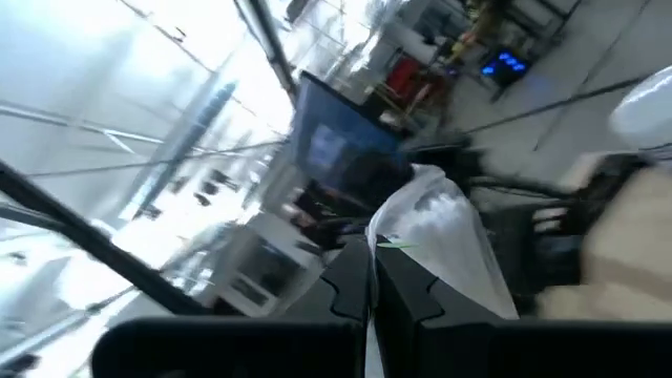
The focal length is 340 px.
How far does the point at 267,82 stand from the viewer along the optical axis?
14.269 ft

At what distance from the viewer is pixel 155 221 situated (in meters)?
4.05

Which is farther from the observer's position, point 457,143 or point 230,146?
point 230,146

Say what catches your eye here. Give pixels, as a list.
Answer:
- packet (446, 227)

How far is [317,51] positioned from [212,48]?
61.89 inches

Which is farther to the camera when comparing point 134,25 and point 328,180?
point 134,25

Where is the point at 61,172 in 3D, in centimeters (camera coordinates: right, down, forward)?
(-232.3, -15.2, 286.1)

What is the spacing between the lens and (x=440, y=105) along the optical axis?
4970mm

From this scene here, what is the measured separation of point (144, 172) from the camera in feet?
11.98

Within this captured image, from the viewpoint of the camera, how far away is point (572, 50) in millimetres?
3661

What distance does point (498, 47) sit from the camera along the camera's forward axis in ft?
14.96

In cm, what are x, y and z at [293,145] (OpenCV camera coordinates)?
(-16.8, -18.0, 135.7)

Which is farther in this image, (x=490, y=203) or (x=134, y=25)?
(x=134, y=25)

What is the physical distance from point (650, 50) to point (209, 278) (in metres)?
5.02

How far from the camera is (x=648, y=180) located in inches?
23.89

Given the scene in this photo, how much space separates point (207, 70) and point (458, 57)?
10.885 feet

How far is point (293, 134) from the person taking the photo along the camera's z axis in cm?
127.9

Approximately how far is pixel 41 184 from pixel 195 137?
1.41m
